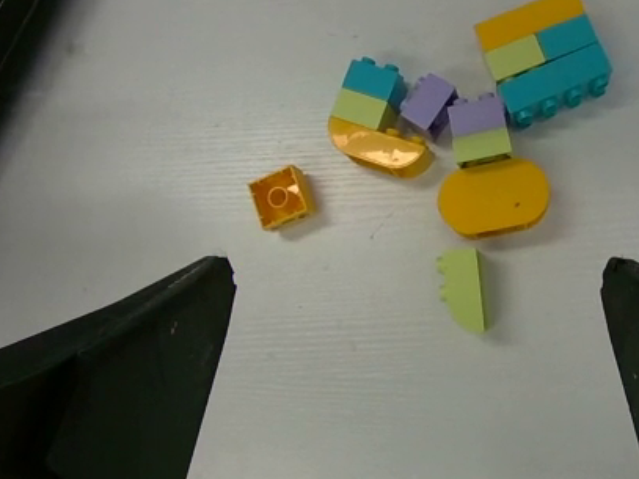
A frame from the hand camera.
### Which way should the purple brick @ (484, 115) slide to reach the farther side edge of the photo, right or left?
left

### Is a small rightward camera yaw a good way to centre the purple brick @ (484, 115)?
yes

